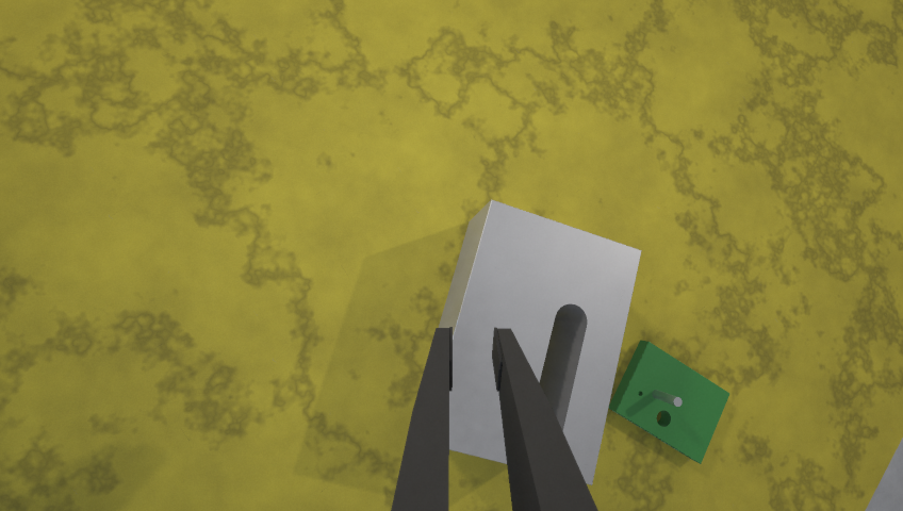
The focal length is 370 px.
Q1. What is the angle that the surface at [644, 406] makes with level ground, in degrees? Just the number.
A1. 0

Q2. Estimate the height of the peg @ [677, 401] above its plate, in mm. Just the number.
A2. 24

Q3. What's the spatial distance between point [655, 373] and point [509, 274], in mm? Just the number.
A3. 178

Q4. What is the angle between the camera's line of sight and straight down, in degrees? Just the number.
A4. 11

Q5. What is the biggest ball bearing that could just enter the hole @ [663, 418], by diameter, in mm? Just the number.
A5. 13

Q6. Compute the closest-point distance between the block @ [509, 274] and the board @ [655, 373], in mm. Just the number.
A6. 48

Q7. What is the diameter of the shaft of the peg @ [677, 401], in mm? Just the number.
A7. 7

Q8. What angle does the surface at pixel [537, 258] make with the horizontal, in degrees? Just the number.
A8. 0

